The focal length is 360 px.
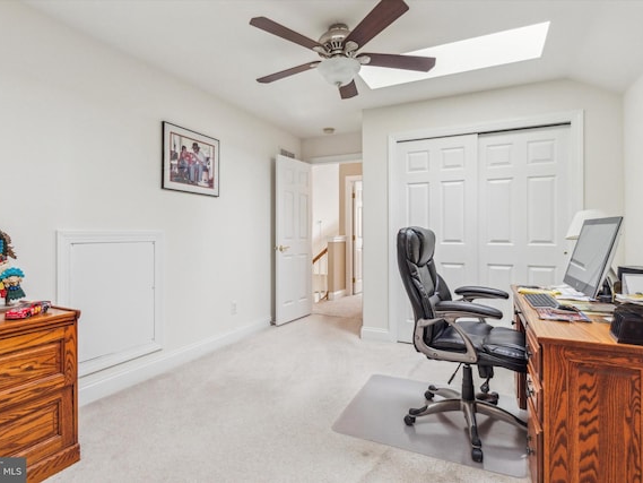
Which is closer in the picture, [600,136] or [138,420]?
[138,420]

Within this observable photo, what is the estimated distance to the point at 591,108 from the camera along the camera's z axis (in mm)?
3014

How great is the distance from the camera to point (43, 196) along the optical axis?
2089 mm

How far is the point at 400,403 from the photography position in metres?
2.34

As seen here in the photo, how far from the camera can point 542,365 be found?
50.0 inches

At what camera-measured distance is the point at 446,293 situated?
2.44m

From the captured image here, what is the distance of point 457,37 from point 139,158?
2408 millimetres

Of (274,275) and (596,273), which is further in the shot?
(274,275)

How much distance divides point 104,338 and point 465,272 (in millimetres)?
3050

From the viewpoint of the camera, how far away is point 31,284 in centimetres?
203

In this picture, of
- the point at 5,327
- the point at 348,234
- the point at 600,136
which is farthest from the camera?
the point at 348,234

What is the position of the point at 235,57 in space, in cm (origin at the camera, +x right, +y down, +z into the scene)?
(-64, -136, 264)

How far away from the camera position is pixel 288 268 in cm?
443

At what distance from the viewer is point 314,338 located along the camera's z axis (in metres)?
3.79

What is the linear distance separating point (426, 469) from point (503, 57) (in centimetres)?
290

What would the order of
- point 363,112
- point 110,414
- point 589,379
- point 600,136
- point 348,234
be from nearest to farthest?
point 589,379 < point 110,414 < point 600,136 < point 363,112 < point 348,234

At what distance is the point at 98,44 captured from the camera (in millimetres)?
2395

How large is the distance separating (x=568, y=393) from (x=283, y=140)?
3977 millimetres

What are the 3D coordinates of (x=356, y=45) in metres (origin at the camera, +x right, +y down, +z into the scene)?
(0.20, -1.15, 2.12)

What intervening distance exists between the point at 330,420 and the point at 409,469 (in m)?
0.56

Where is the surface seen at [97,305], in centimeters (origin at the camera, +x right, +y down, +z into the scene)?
(-152, 44, 239)

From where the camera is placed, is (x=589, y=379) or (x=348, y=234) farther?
(x=348, y=234)

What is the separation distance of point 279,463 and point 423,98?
3.24 meters
